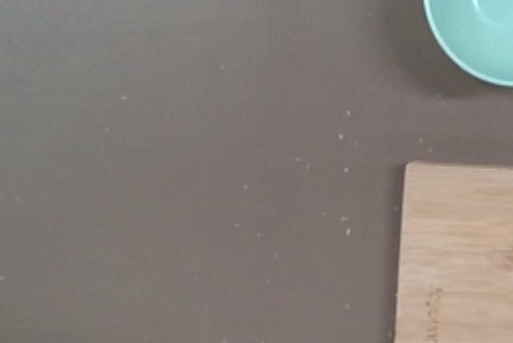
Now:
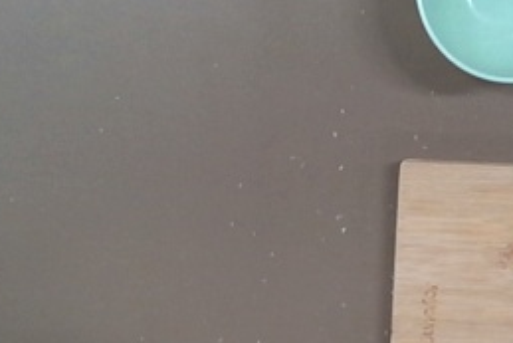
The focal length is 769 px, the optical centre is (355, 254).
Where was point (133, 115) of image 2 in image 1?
[139, 116]
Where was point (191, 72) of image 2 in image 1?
[197, 73]
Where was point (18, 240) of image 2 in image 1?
[23, 240]
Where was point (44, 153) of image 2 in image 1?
[50, 153]
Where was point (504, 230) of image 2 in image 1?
[508, 234]
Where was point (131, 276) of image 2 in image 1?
[136, 276]
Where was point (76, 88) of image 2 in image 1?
[82, 88]
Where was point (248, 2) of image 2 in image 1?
[255, 4]
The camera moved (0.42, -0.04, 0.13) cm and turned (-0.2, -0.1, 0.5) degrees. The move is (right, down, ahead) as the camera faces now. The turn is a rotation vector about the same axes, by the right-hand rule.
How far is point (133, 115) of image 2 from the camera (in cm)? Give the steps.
Match in image 1: (139, 116)
Lens distortion: small
Corrected for the turn = (139, 116) rotated by (0.2, 0.1, -0.5) degrees = (139, 115)
Parallax in x = 139 - 133 = 6 px, too small to triangulate
Depth by eye ≈ 54.6 cm
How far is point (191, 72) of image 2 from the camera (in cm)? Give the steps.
Match in image 1: (197, 73)
Lens distortion: small
Corrected for the turn = (197, 73) rotated by (0.2, 0.1, -0.5) degrees = (197, 72)
Parallax in x = 197 - 191 = 6 px, too small to triangulate
Depth by eye ≈ 53.6 cm
